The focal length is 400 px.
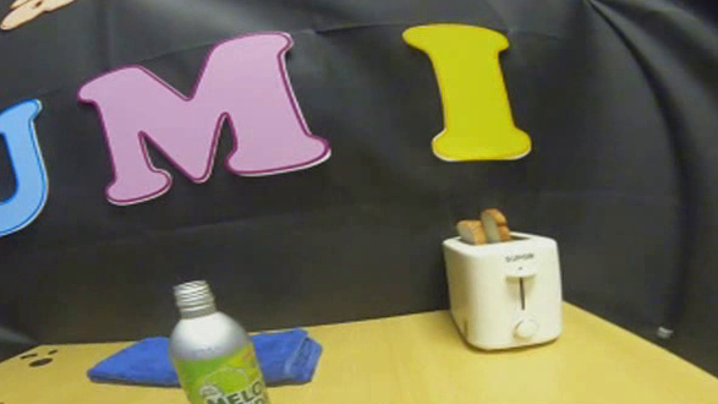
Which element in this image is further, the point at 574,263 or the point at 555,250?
the point at 574,263

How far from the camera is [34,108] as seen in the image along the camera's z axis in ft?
1.89

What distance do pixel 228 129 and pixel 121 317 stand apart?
1.441ft

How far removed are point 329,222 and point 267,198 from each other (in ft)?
0.36

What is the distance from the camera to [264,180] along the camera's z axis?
2.129 ft

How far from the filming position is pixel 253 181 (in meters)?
0.65

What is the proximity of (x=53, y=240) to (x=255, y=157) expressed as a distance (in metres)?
0.43

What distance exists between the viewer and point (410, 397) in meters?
0.38

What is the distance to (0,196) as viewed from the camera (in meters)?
0.57

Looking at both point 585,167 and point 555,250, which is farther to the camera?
point 585,167

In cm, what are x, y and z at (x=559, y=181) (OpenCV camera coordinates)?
(38.2, -7.0, 70.8)

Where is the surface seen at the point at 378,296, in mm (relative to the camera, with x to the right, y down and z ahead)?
(37, 182, 683)

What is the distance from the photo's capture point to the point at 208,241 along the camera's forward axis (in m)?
0.64

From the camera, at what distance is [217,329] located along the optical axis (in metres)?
0.27

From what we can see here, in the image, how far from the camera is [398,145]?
2.208 ft

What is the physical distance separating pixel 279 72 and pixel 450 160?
323mm

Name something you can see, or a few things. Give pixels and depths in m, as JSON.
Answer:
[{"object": "white toaster", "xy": [503, 289], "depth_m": 0.496}]
